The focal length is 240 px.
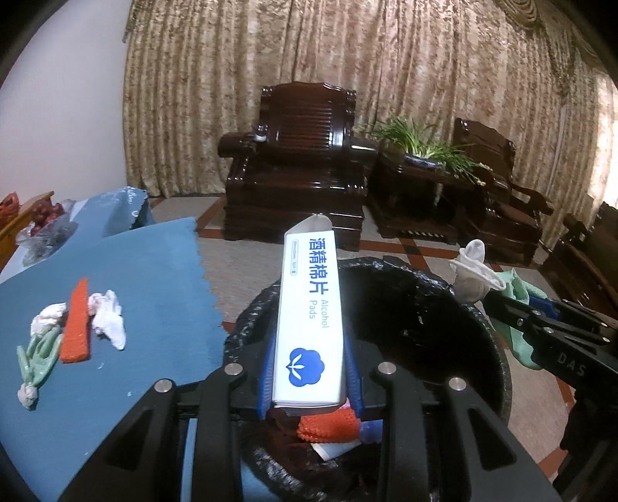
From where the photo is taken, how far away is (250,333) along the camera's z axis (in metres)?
0.24

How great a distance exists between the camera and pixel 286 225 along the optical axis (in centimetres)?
130.0

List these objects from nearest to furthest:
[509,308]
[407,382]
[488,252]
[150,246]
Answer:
[407,382] < [509,308] < [150,246] < [488,252]

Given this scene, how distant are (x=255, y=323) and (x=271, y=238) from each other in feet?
3.85

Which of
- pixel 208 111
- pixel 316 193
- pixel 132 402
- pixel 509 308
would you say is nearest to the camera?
pixel 509 308

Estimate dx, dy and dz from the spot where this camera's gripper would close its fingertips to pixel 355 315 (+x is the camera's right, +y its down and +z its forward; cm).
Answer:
(7.5, 5.1, 24.0)

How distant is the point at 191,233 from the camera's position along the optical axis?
0.45 meters

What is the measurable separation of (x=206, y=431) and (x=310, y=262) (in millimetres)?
101

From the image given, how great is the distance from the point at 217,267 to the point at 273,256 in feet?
1.01

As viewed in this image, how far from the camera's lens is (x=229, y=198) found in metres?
1.24

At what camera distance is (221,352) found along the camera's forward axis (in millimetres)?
249

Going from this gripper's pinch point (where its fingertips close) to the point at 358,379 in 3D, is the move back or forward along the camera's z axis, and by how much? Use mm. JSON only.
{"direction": "back", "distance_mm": 56}

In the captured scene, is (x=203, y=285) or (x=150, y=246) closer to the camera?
(x=203, y=285)

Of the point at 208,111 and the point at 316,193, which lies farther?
the point at 208,111

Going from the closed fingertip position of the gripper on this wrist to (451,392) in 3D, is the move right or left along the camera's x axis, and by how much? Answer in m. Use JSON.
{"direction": "right", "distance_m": 0.047}

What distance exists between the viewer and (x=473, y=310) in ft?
0.90

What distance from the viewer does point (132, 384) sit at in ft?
0.61

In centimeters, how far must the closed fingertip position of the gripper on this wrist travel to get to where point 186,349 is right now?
19.7

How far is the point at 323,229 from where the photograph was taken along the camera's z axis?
150mm

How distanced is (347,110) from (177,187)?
66.94 inches

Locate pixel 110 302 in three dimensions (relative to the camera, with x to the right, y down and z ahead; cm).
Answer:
(-29.4, 6.0, 25.4)

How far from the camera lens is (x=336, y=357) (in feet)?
0.31

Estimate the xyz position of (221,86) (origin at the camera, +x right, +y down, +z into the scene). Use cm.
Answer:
(-74.9, -149.7, 150.0)

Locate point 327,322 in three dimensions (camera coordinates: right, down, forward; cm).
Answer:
(0.9, 2.8, 10.7)

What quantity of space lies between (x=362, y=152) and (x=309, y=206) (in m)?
0.40

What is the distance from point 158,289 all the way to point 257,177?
3.592 feet
